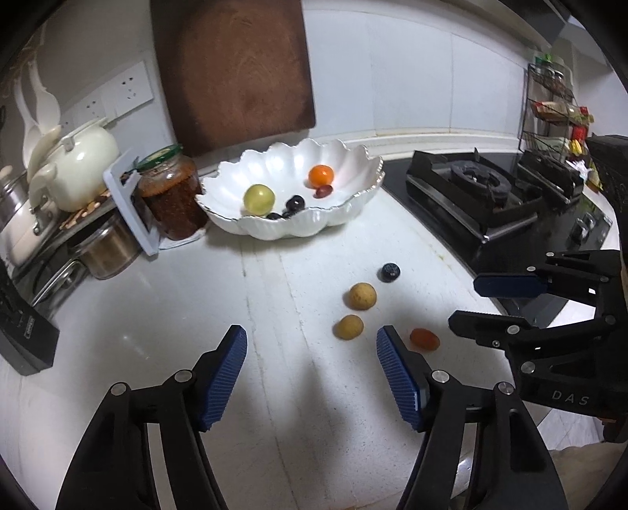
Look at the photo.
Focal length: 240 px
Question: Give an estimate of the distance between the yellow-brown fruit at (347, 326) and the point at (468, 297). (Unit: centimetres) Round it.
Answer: Roughly 14 cm.

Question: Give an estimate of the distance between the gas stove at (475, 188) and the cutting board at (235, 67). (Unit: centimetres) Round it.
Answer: Roughly 44 cm.

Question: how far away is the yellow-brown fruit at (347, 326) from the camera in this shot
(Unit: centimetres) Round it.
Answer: Roughly 20 cm.

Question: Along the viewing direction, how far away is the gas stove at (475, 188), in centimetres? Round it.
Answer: Roughly 30 cm.

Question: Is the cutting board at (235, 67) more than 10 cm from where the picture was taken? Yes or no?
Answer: Yes.

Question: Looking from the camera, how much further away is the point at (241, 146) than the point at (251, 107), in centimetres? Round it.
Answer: Roughly 7 cm.

